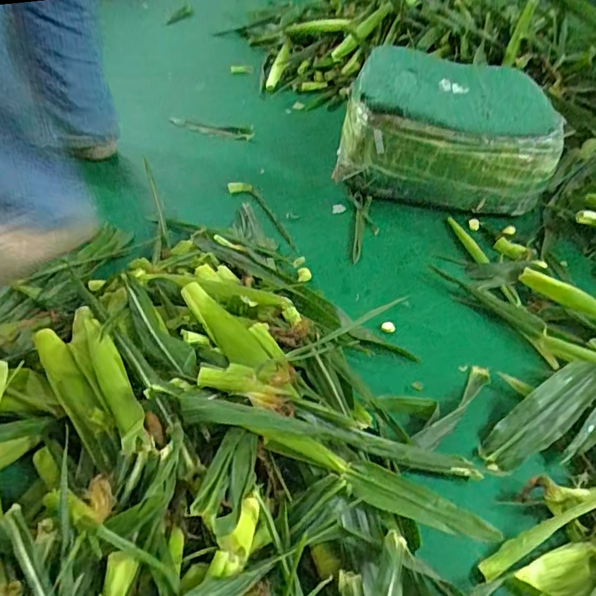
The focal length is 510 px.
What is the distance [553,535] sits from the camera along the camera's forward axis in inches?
21.03

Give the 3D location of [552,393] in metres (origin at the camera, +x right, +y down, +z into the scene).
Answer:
(0.314, 0.118, 0.628)

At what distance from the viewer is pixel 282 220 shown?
87.6cm

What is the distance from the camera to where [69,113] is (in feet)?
3.06

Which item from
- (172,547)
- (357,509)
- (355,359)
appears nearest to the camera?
(172,547)

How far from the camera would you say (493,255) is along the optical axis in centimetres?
87.0

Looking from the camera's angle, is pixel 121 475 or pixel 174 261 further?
pixel 174 261

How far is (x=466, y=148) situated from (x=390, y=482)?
0.59 metres

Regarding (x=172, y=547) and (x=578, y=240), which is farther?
(x=578, y=240)

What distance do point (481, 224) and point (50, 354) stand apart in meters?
0.75

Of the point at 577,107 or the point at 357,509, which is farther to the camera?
the point at 577,107

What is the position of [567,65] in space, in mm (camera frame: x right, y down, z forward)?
(592, -512, 1117)

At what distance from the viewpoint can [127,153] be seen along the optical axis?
3.314 feet

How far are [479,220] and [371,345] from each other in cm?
40.3

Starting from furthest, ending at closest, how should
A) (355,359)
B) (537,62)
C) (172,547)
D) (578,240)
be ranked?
1. (537,62)
2. (578,240)
3. (355,359)
4. (172,547)

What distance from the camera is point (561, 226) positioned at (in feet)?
3.10

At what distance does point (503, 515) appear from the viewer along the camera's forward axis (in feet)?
1.83

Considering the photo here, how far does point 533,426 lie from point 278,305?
1.115 ft

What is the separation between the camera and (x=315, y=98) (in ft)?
4.29

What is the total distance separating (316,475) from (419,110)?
0.62 meters

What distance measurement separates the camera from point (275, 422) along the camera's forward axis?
1.573 feet

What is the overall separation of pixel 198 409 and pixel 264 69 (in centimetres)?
113.2

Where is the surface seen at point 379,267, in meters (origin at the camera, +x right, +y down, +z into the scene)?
(0.131, -0.048, 0.814)
